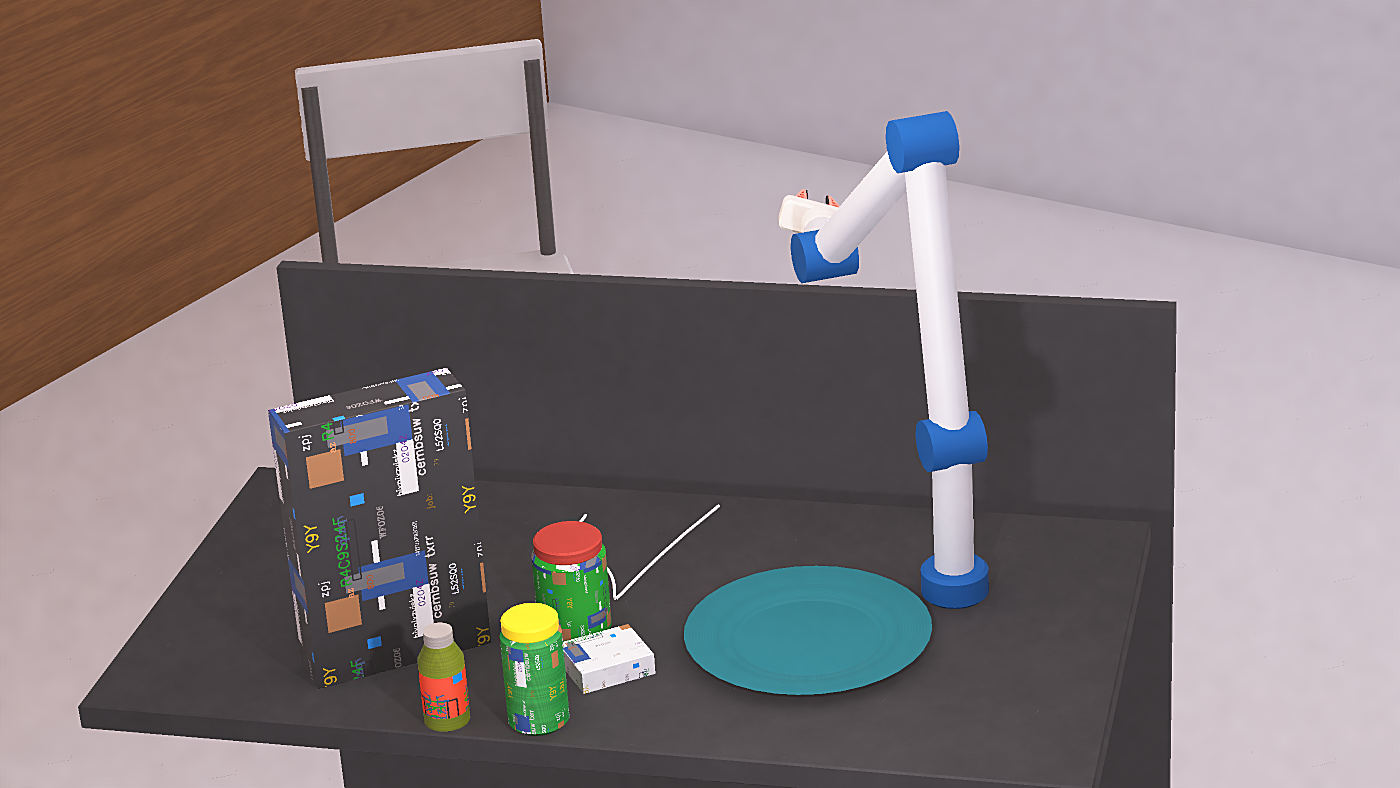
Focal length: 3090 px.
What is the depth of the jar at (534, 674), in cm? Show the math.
True size ≈ 13.6 cm
Edge pixels: (528, 603), (540, 735)
Size in the image = √((540 − 528)² + (735 − 603)²) = 133 px
Depth = focal length × true size ÷ size in the image = 3090 × 13.6 ÷ 133 = 316.0 cm
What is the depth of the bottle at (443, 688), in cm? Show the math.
True size ≈ 11.4 cm
Edge pixels: (436, 623), (448, 730)
Size in the image = √((448 − 436)² + (730 − 623)²) = 108 px
Depth = focal length × true size ÷ size in the image = 3090 × 11.4 ÷ 108 = 326.2 cm
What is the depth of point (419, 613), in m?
3.263
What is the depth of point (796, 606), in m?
3.339
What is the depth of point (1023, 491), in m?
3.668
